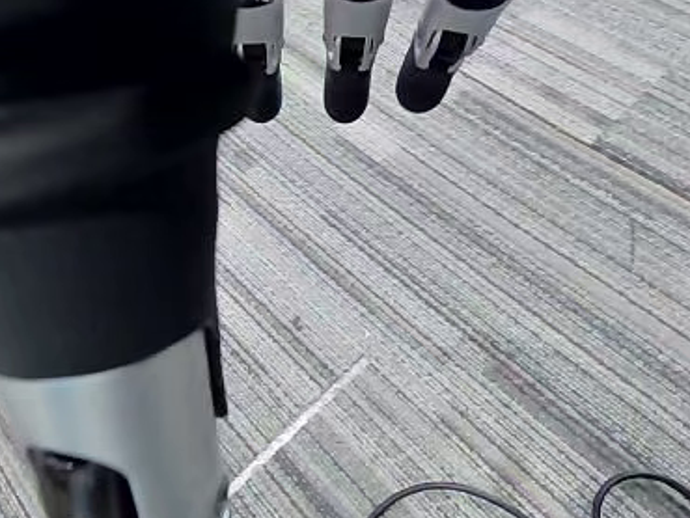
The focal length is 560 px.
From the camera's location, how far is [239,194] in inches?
24.52

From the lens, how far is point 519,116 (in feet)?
2.14

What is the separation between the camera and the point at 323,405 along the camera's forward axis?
1.674ft

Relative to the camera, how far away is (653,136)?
24.80 inches

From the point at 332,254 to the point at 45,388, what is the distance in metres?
0.53

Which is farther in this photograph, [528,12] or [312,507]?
[528,12]

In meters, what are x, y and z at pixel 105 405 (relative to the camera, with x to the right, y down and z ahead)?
(-0.026, 0.016, 0.058)

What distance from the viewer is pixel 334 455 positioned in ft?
1.60

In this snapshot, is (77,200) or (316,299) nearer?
(77,200)

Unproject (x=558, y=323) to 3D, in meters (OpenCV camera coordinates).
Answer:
(0.187, 0.057, 0.538)

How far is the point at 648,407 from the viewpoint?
1.641 ft

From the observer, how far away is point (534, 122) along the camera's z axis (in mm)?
648

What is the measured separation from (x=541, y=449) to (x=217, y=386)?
46.8 centimetres

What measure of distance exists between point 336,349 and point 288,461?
4.30 inches

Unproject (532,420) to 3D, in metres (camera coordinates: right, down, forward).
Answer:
(0.152, 0.134, 0.497)

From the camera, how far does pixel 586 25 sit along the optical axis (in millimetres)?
711

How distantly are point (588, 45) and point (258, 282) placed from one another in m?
0.47

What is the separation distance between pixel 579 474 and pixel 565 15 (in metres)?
0.53

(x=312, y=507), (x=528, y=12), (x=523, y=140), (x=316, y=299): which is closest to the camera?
(x=312, y=507)

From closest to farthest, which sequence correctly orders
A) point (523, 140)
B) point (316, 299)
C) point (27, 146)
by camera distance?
point (27, 146), point (316, 299), point (523, 140)

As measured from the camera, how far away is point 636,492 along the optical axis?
0.47 m

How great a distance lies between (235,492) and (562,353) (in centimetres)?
30.7

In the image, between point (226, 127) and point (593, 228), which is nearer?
point (226, 127)
